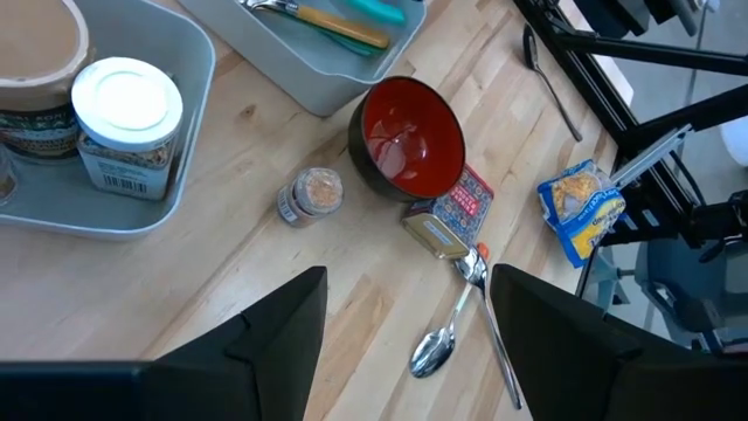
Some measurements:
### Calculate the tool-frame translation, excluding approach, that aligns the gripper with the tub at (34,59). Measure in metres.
0.157 metres left / 0.063 metres up

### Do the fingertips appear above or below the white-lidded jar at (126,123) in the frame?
below

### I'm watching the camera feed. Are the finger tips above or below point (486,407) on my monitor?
above

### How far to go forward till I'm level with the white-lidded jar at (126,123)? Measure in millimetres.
83 millimetres

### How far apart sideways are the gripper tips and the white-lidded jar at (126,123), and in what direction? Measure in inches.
5.0 inches left

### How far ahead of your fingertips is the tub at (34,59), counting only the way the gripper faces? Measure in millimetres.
77 millimetres

